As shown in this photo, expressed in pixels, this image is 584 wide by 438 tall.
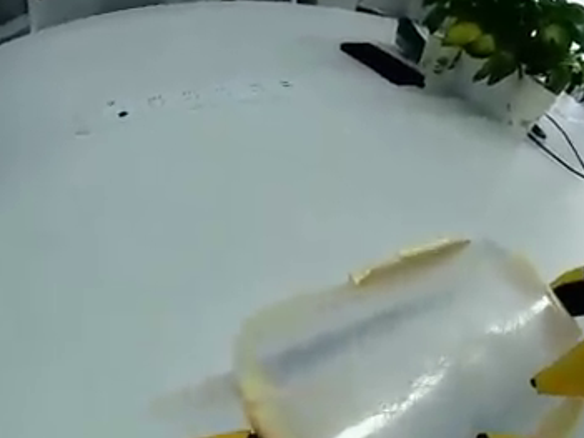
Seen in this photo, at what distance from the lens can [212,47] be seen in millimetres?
515

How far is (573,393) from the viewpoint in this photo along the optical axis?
101 mm

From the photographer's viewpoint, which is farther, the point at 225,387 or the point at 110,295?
the point at 110,295

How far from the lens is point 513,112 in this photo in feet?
1.656

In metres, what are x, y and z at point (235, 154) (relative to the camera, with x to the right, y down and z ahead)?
(-0.052, -0.059, 0.315)

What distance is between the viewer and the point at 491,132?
498 millimetres

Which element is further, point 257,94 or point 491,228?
point 257,94

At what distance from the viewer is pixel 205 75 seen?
1.412ft

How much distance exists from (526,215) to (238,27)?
60.5 cm

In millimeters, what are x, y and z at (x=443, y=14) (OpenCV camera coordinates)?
(250, -394, 532)

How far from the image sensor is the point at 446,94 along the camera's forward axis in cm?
57.2

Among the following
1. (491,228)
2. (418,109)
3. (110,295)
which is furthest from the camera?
(418,109)

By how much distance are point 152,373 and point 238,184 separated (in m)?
0.164

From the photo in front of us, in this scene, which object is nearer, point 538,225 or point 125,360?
point 125,360

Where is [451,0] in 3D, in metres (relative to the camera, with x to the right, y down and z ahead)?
(0.249, -0.401, 0.491)

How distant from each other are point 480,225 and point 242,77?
34.3 cm

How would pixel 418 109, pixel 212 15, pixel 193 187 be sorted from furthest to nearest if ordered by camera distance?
pixel 212 15 → pixel 418 109 → pixel 193 187

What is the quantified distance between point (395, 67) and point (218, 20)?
1.237 feet

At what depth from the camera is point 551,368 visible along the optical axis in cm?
11.0

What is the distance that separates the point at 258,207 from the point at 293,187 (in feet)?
0.129

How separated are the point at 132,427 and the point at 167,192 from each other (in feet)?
0.570

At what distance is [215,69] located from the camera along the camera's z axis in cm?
45.2

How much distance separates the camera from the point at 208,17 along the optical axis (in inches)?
26.19
